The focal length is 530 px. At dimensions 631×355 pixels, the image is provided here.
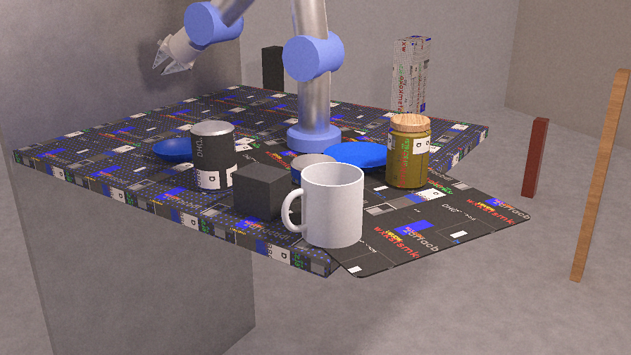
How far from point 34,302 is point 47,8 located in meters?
1.498

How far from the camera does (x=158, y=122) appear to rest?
1.272m

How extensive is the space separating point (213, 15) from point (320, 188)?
55.5 cm

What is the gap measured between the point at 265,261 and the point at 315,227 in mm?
1768

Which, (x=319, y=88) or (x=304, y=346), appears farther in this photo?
(x=304, y=346)

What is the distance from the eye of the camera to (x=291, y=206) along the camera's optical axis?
83.6 cm

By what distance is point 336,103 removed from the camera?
1438 mm

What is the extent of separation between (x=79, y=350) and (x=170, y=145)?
0.657 metres

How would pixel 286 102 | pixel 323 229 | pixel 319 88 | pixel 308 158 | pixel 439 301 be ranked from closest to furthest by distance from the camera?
pixel 323 229, pixel 308 158, pixel 319 88, pixel 286 102, pixel 439 301

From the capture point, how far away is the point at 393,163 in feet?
2.931

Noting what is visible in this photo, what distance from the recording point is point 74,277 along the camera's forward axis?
4.232ft

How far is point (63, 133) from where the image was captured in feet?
3.884

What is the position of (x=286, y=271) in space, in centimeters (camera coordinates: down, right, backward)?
(42.4, -13.2, -236.8)

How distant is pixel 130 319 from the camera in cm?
147.5

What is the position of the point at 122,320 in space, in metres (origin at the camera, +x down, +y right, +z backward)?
(0.394, -0.534, -1.450)

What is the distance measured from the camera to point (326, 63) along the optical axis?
3.301 feet

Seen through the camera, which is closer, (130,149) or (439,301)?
(130,149)

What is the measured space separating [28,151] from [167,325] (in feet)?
2.422

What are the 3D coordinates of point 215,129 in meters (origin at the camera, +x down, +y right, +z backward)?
(-0.080, -0.166, -0.870)

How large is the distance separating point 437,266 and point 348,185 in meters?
1.830

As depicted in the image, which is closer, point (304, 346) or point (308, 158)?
point (308, 158)

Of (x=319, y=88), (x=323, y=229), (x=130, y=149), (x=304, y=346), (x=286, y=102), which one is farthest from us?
(x=304, y=346)

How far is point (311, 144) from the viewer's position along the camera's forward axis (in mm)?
1052
